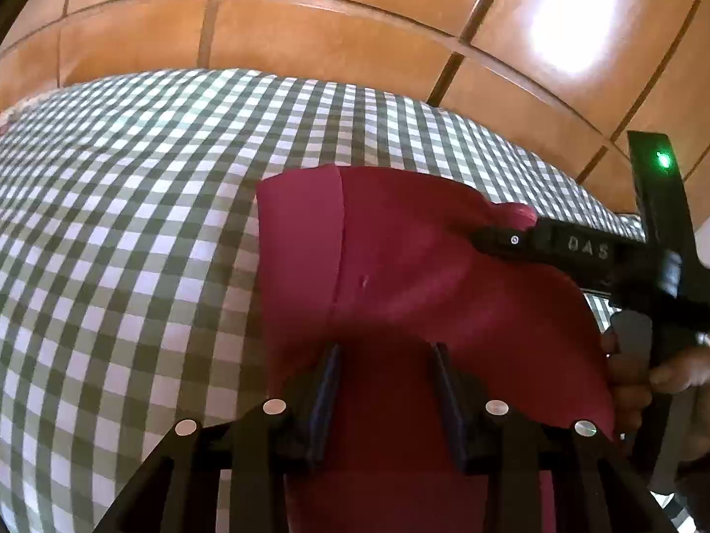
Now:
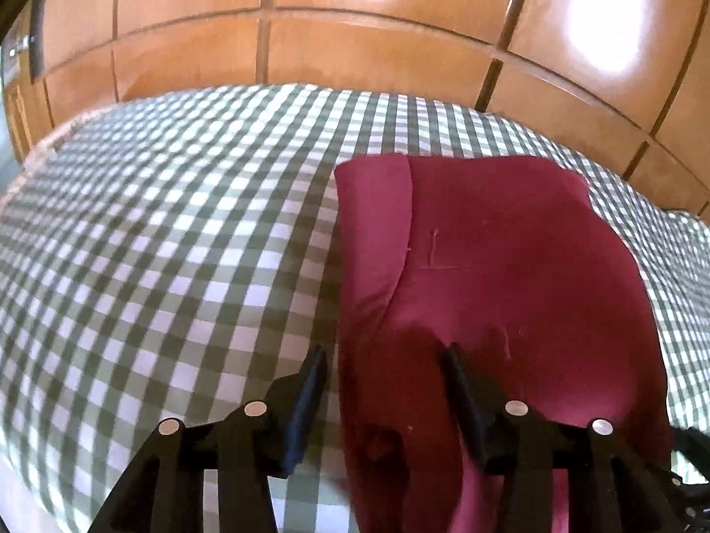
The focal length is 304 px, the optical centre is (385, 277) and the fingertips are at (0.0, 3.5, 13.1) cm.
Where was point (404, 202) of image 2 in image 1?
[334, 222]
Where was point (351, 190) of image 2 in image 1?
[270, 215]
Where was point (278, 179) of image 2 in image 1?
[204, 181]
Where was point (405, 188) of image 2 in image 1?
[335, 206]
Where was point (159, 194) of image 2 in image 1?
[77, 200]
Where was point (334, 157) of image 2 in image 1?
[268, 154]
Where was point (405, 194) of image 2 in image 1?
[335, 212]
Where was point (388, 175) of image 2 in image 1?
[315, 193]
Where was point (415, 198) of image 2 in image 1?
[347, 217]
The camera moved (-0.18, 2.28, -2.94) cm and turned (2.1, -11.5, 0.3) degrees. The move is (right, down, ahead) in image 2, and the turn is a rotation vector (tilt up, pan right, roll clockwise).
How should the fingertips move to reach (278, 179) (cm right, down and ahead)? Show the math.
Match in image 1: (204, 181)
Lens distortion: too large to triangulate
Depth ≈ 24.8 cm
Right of the camera ≈ -9.6 cm
Down from the camera ≈ -8.6 cm
From the fingertips = (right, down, depth) - fingertips = (-9.6, -8.6, 24.8) - (0.0, 3.5, 13.1) = (-9.6, -12.1, 11.7) cm
Between the fingers? no
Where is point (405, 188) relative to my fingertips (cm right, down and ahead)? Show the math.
Match in image 1: (335, 206)
Lens distortion: too large to triangulate
Depth ≈ 17.0 cm
Right of the camera = (x - centre x) * depth / focal length = (405 - 385) * 17.0 / 304 = 1.1 cm
Down from the camera = (y - centre y) * depth / focal length = (188 - 277) * 17.0 / 304 = -5.0 cm
From the fingertips = (right, down, depth) - fingertips = (1.1, -5.0, 17.0) - (0.0, 3.5, 13.1) = (1.1, -8.5, 3.9) cm
Between the fingers? no
